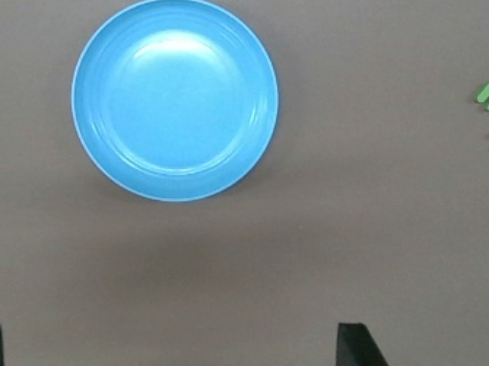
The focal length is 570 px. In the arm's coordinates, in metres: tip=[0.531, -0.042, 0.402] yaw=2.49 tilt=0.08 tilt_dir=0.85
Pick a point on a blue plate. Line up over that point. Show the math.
Blue plate: at (175, 83)
Going straight down, the gripper lands at: (199, 118)
Gap right in the picture ≈ -0.022 m
Gap up in the picture ≈ 0.034 m
Picture right, in the arm's axes = (cos(yaw), sin(yaw)) = (cos(2.49), sin(2.49)) = (-0.795, 0.606)
Picture up, in the arm's axes = (-sin(yaw), cos(yaw)) = (-0.606, -0.795)
Move = gap right * picture right + gap up * picture up = -0.022 * (-0.795, 0.606) + 0.034 * (-0.606, -0.795) = (-0.003, -0.040) m
Goal = tip + move = (0.531, -0.042) + (-0.003, -0.040) = (0.528, -0.082) m
Length of the move = sqrt((-0.003)^2 + (-0.040)^2) = 0.040 m
Lined up to begin with (within 0.02 m)? 0.040 >= 0.02, so no
